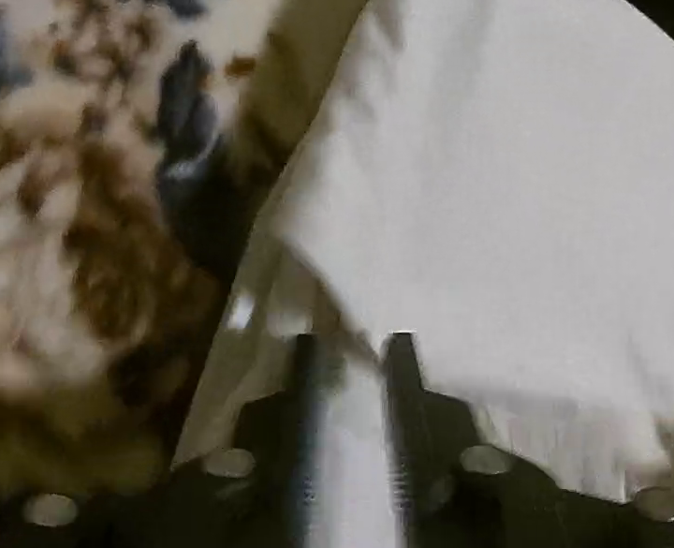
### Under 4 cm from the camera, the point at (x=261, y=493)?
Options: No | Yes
No

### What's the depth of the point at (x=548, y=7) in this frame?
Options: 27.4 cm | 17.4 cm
17.4 cm

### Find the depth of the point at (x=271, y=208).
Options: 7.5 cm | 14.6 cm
14.6 cm

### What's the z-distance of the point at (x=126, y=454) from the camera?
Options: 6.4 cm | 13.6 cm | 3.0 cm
13.6 cm

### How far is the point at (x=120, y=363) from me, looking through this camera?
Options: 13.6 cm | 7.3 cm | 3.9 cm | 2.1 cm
13.6 cm

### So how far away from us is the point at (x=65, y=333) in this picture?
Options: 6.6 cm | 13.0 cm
13.0 cm

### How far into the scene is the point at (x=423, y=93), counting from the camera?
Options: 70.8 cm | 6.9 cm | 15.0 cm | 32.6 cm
15.0 cm

